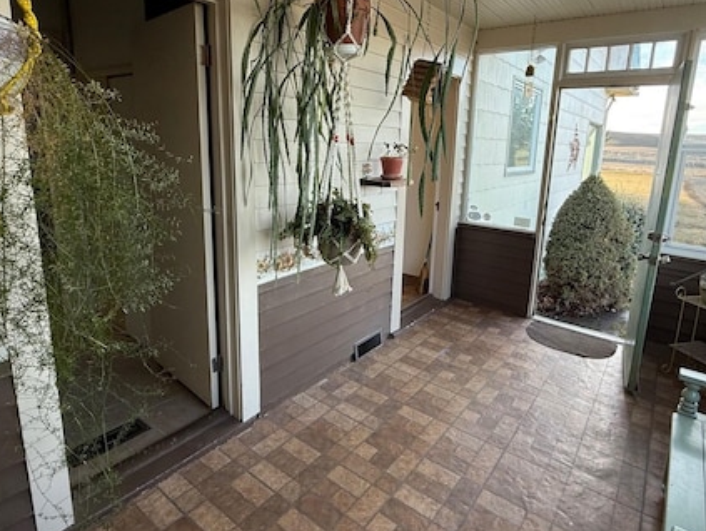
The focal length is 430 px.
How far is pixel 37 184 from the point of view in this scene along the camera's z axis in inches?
50.1

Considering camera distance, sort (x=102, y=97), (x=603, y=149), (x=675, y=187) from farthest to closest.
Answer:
(x=603, y=149)
(x=675, y=187)
(x=102, y=97)

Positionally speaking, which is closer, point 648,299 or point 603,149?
point 648,299

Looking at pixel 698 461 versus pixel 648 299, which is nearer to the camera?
pixel 698 461

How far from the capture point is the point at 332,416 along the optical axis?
245cm

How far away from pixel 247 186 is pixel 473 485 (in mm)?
1732

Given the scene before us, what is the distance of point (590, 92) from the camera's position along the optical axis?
4.55m

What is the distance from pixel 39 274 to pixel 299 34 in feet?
5.02

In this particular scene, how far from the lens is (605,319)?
386 cm

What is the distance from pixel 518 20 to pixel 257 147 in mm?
2500

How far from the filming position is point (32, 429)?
1.59m

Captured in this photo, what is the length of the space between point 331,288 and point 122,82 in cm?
174

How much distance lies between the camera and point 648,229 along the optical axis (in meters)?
2.56

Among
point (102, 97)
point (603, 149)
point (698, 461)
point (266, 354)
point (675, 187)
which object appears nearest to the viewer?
point (102, 97)

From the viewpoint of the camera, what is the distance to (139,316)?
286 centimetres

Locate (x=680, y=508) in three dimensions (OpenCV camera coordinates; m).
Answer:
(1.07, 0.78, 1.40)

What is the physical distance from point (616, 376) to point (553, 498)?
1323 mm

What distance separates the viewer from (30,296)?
1.38 metres

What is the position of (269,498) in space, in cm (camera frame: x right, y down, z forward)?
(-35, 98, 195)

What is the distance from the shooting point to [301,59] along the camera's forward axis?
2106 mm

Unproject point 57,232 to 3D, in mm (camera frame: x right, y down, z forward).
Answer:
(-880, -106, 1328)

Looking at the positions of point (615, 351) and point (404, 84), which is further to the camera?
point (615, 351)

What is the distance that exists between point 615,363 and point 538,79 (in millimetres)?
2389
